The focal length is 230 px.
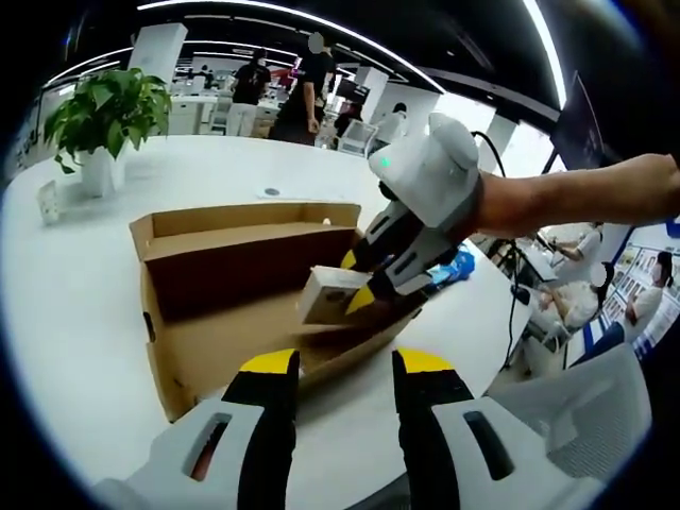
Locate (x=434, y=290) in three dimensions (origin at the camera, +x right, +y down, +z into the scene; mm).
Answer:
(177, 77, 440)

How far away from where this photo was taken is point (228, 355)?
0.20 metres

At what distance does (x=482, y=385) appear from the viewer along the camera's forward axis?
27.7 centimetres

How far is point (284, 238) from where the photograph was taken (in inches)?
10.13

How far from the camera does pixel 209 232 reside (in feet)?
1.01

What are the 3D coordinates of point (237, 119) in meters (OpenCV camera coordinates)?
(-1.343, -1.620, 2.121)

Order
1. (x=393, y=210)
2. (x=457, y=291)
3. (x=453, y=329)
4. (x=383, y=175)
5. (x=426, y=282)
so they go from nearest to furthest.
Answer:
(x=383, y=175) < (x=426, y=282) < (x=393, y=210) < (x=453, y=329) < (x=457, y=291)

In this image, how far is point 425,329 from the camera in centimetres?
34.3

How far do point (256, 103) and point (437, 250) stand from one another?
291.4cm

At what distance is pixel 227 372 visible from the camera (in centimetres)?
18.7

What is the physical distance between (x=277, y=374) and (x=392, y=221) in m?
0.18

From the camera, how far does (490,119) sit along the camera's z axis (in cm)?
364.0

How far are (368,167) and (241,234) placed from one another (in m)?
0.91

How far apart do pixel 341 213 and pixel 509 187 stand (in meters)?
0.27

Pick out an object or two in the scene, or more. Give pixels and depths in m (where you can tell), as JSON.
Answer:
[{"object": "table", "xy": [64, 276]}, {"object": "carton", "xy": [332, 295], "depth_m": 0.209}, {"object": "box", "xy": [227, 278], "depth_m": 0.235}]

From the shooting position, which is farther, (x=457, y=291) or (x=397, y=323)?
(x=457, y=291)

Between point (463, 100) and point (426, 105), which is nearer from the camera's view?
point (463, 100)

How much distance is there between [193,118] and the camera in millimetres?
1945
